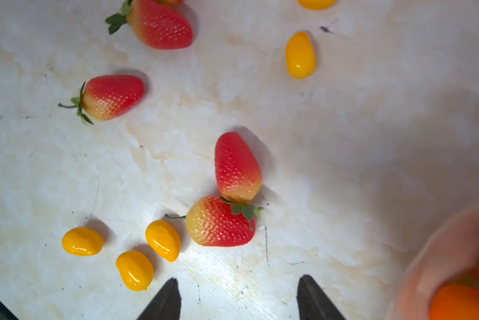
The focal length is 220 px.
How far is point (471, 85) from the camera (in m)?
0.185
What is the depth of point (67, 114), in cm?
24.4
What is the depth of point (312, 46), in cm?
19.4
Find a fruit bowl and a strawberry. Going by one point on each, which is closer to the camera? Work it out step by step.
Fruit bowl: at (453, 251), depth ≈ 15.8 cm
Strawberry: at (110, 95), depth ≈ 20.6 cm
Comparison: 15.8 < 20.6
Closer: fruit bowl
